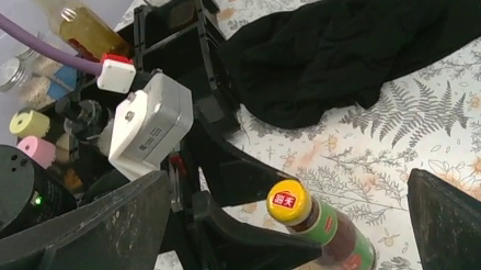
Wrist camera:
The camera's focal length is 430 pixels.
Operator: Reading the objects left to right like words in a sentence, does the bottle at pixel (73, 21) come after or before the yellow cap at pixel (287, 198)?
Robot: before
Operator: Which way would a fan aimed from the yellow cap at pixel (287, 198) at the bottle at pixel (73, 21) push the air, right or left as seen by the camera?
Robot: left
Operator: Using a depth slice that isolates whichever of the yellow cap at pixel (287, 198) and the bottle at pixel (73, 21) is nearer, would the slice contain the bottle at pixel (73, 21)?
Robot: no
